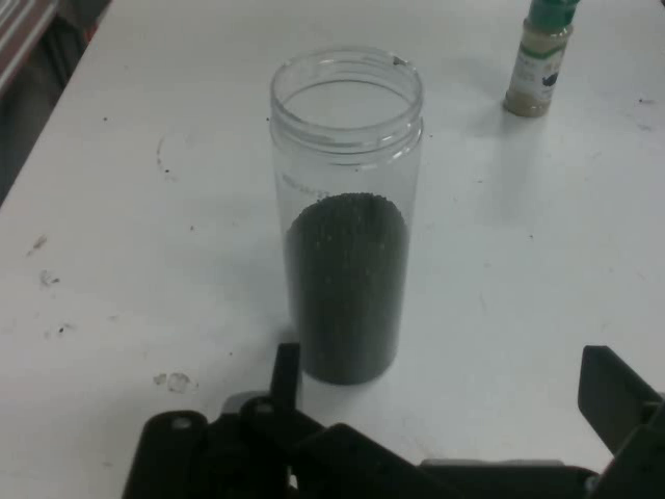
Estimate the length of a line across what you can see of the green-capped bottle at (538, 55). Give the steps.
Physical span ≈ 3.5 cm
Edges: (518, 50), (561, 61)
Span in pixels = sqrt((561 - 518)^2 + (61 - 50)^2) = 44 px
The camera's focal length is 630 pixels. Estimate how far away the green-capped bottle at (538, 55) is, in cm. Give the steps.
Depth = focal length * physical span / span in pixels = 630 * 3.5 / 44 = 50.1 cm
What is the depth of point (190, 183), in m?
0.486
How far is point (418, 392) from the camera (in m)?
0.357
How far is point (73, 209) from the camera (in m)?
0.465
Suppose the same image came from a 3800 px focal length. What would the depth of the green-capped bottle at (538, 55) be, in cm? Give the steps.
Depth = focal length * physical span / span in pixels = 3800 * 3.5 / 44 = 302.3 cm
